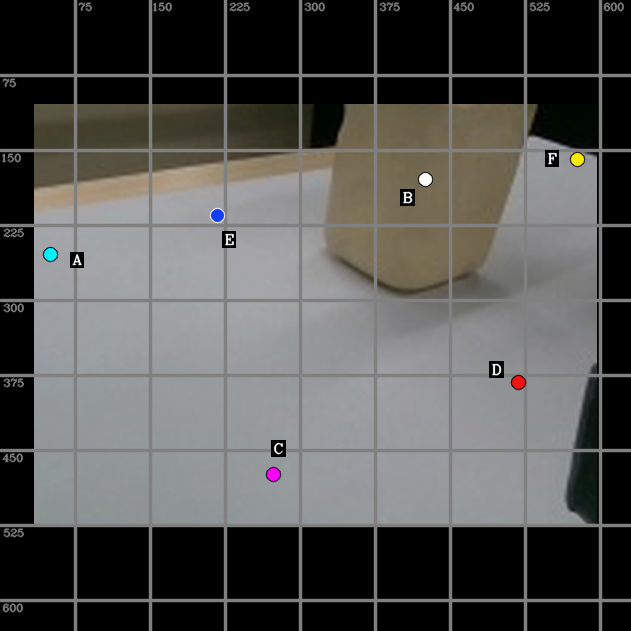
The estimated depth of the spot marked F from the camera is 27.0 inches.
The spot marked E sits 17.9 inches from the camera.
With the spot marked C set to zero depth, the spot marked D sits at 3.2 inches.
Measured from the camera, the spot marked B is 13.7 inches away.
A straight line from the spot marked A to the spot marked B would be 8.6 inches long.
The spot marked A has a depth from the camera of 14.6 inches.
